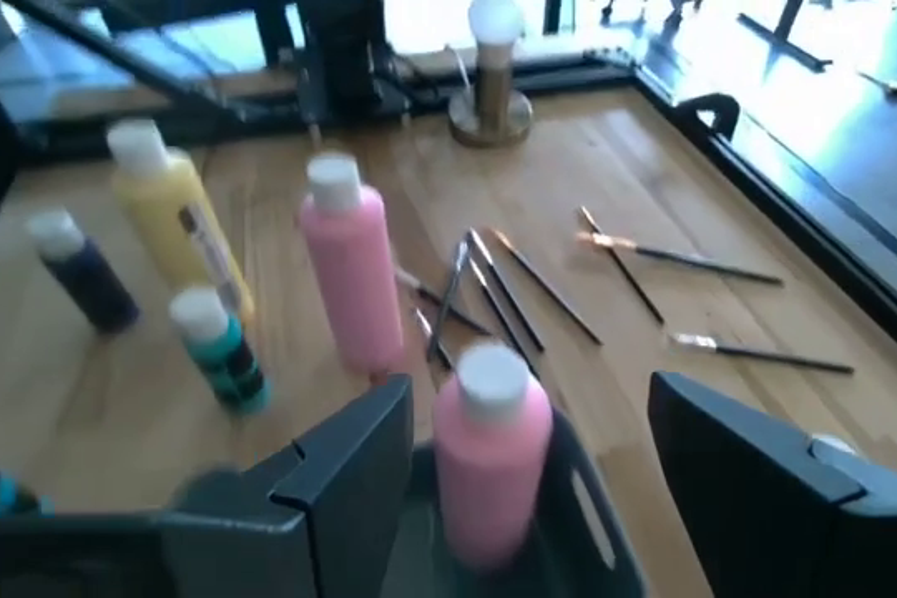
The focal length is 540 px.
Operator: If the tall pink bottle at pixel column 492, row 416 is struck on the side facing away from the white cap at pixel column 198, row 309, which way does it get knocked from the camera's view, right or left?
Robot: Left
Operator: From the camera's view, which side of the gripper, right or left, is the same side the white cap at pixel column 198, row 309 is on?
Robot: Left
